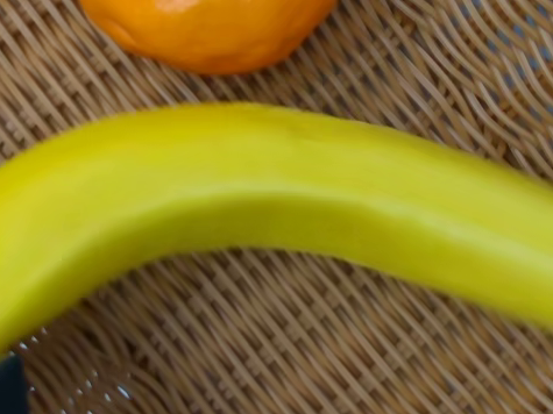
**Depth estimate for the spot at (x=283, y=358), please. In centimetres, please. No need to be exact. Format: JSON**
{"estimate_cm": 22}

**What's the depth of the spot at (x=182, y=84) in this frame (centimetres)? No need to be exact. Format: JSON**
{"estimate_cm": 21}

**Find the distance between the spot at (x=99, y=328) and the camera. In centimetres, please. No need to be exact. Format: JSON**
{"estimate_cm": 21}

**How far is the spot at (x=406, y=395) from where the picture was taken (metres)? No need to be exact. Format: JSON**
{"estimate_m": 0.23}

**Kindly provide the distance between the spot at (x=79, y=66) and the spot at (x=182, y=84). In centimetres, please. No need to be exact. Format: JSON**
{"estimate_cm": 3}

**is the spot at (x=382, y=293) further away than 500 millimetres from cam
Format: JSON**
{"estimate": false}

